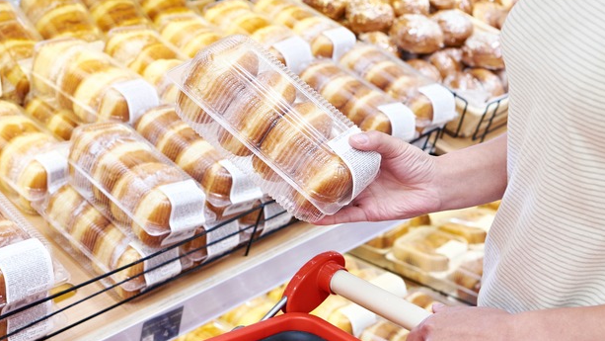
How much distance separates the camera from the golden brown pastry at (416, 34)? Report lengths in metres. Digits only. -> 2.02
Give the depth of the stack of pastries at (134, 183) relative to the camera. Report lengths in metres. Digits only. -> 1.41
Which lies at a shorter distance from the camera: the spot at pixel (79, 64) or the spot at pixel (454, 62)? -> spot at pixel (79, 64)
